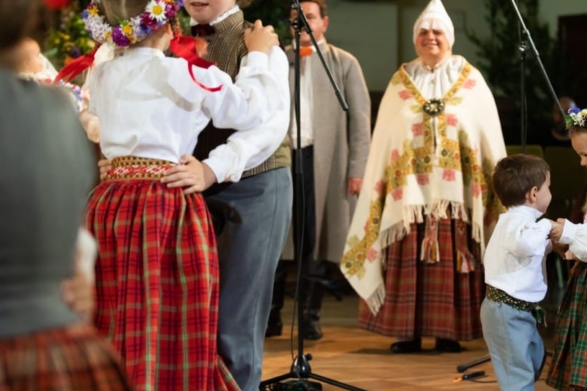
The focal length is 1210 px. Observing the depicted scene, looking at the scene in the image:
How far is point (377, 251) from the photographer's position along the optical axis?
5828 millimetres

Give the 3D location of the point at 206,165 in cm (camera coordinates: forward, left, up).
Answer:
(280, 20, 7)

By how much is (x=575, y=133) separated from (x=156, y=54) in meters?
1.83

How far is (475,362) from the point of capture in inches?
203

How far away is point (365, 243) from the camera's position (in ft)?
19.2

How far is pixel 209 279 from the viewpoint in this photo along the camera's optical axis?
2.72 m

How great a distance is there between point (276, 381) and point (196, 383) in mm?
1922

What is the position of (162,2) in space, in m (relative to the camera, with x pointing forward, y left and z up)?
(2.71, 0.29, 0.43)

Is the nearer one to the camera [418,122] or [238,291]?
[238,291]

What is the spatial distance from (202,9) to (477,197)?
9.00 feet

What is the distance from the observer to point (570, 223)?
384 centimetres

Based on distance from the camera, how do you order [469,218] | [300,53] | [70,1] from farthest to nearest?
[70,1] → [469,218] → [300,53]

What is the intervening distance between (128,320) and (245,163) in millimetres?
492

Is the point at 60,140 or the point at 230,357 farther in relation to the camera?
the point at 230,357

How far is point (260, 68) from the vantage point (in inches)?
116

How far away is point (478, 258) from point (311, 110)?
1323 millimetres

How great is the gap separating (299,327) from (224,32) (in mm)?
1562

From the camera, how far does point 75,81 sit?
244 inches

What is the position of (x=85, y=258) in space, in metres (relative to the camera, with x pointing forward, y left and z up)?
(1.73, 0.30, -0.09)

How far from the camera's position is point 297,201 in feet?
15.1

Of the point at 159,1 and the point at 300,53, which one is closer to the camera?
the point at 159,1

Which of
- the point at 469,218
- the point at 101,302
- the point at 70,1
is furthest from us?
the point at 70,1

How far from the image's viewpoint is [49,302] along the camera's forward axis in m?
1.57
